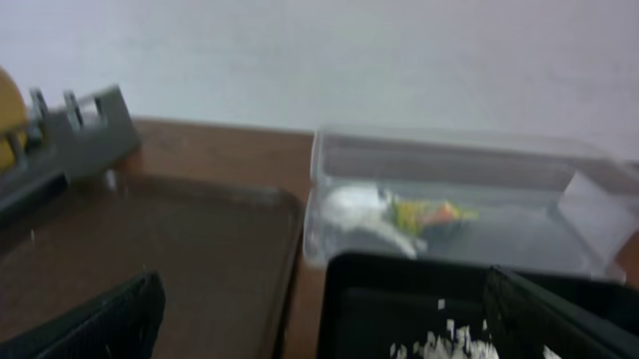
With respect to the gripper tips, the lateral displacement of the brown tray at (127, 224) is 216 mm left.
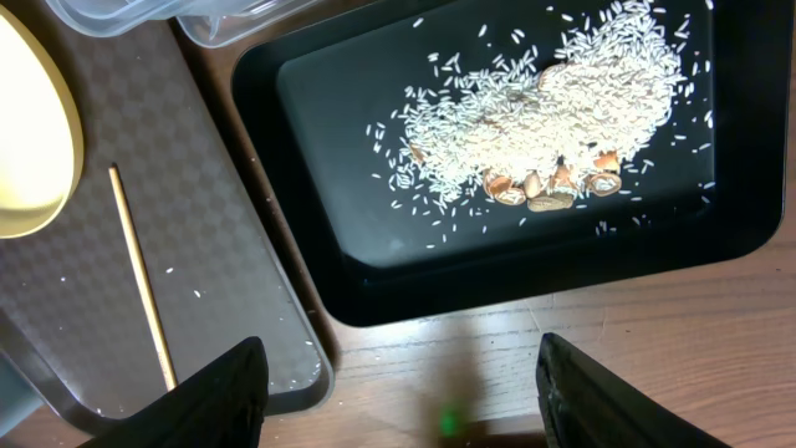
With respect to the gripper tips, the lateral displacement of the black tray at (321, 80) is 47 mm left.
